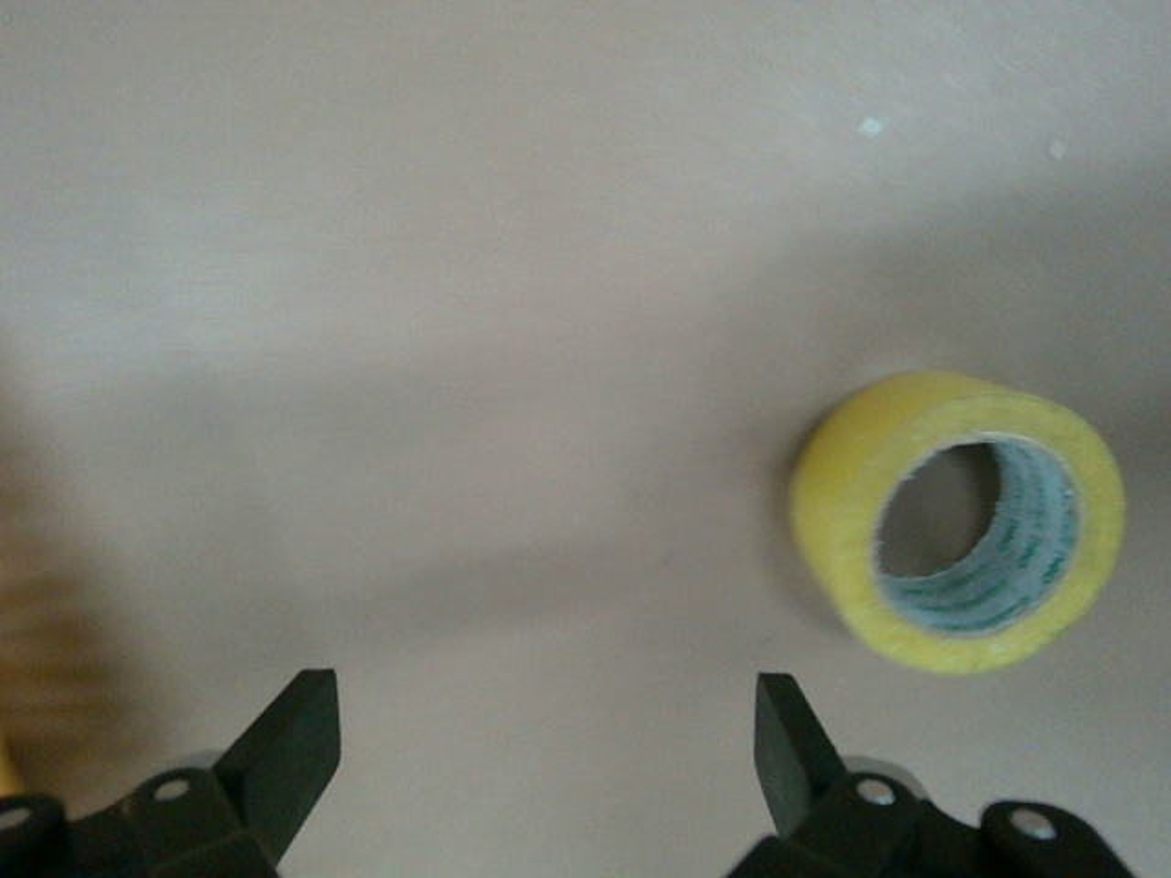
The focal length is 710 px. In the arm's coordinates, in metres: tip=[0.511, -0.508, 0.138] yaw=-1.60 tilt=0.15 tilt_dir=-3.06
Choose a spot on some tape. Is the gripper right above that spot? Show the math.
Tape: pixel (981, 613)
Spot straight below the gripper: (560, 515)
Offset right in the image ≈ 0.164 m
Offset up in the image ≈ -0.033 m
Image right, in the arm's axes = (cos(yaw), sin(yaw)) = (cos(-1.60), sin(-1.60)) = (-0.029, -1.000)
Image up, in the arm's axes = (-sin(yaw), cos(yaw)) = (1.000, -0.029)
Move = offset right * image right + offset up * image up = 0.164 * (-0.029, -1.000) + (-0.033) * (1.000, -0.029) = (-0.038, -0.163) m
Target = tip + move = (0.511, -0.508) + (-0.038, -0.163) = (0.473, -0.671) m
Distance to move = sqrt((-0.038)^2 + (-0.163)^2) = 0.167 m
Lined up (within 0.02 m)? 0.167 >= 0.02, so no
